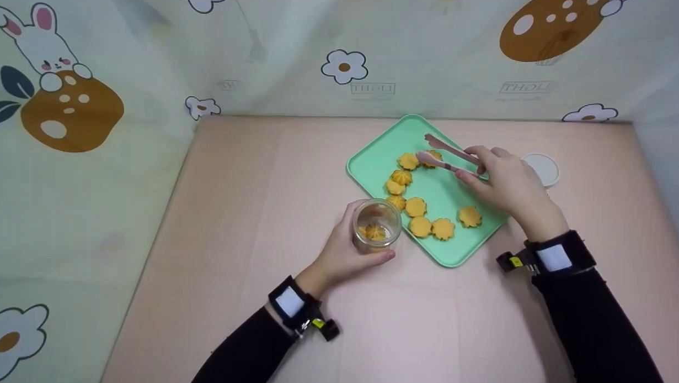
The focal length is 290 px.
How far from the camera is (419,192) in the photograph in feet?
1.93

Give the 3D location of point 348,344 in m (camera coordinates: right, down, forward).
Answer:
(0.015, 0.258, 0.489)

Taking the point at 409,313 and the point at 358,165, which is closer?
the point at 409,313

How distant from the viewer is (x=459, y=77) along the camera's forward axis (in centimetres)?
54.7

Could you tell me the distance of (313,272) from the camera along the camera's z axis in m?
0.49

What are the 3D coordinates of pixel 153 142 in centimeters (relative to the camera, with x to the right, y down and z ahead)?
(-38.2, -9.9, 59.5)

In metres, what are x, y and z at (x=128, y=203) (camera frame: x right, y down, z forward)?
(-0.415, 0.024, 0.570)

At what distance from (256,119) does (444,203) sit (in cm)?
48.7

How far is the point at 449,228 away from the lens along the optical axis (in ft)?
1.78

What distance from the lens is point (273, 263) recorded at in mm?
562

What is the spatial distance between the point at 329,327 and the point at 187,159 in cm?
49.7

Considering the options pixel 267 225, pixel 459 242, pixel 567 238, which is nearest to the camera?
pixel 567 238

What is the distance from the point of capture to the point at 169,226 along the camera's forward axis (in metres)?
0.60

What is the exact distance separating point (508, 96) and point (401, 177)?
0.27 meters

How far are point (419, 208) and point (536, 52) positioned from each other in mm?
323

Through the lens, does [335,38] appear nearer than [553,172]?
Yes

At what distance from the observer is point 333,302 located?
1.700 ft

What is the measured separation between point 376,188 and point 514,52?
1.099 feet

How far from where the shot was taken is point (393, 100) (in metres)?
0.62

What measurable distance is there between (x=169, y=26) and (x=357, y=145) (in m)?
0.41

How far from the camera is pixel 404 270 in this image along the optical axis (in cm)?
52.9

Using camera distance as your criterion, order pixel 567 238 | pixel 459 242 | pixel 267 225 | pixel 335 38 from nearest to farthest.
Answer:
pixel 567 238, pixel 335 38, pixel 459 242, pixel 267 225

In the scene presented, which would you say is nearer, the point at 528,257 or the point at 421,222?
the point at 528,257
